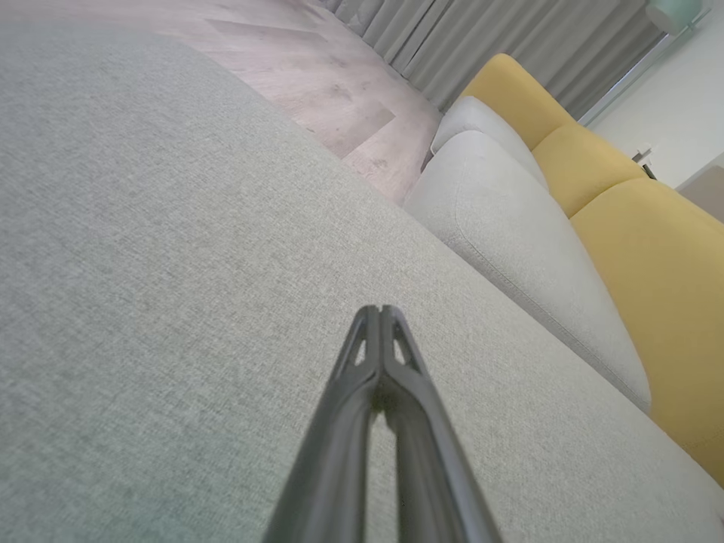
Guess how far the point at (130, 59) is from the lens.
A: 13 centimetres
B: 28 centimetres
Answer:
B: 28 centimetres
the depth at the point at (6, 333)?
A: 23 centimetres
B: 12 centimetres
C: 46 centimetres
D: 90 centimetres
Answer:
B: 12 centimetres
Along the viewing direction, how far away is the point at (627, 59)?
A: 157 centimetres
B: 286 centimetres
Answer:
B: 286 centimetres
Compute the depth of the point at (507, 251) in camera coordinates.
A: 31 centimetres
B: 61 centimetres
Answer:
B: 61 centimetres
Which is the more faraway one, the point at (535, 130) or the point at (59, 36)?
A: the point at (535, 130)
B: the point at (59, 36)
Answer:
A: the point at (535, 130)
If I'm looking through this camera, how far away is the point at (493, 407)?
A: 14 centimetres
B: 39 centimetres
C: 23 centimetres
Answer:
C: 23 centimetres
